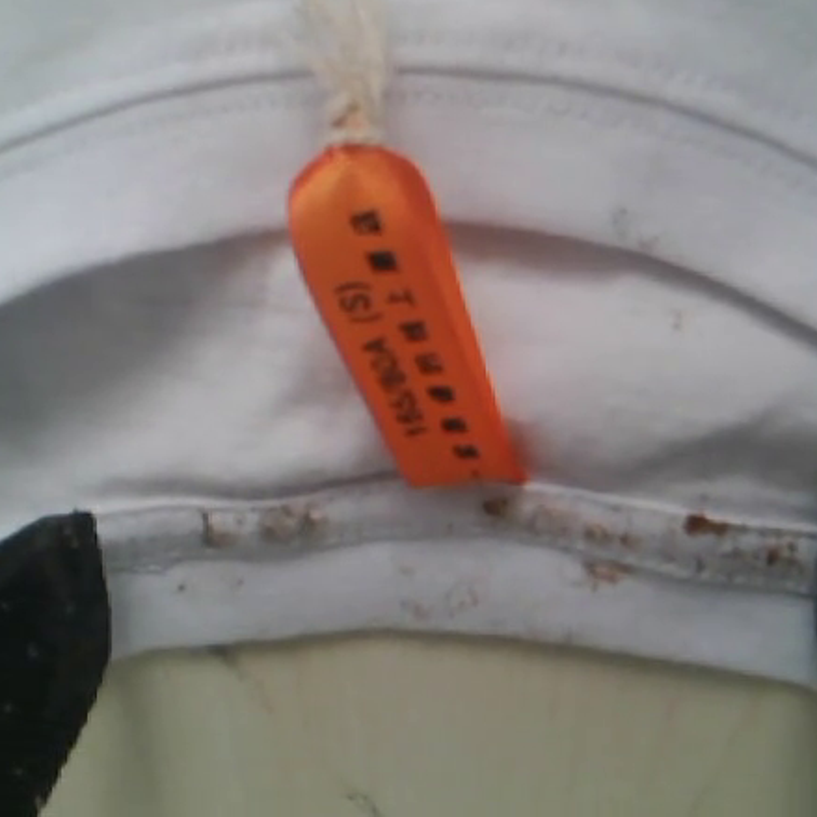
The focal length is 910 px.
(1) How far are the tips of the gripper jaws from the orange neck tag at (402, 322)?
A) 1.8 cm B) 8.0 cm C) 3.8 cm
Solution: C)
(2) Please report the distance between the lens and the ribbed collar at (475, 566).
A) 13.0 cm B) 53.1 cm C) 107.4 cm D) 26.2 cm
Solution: A)
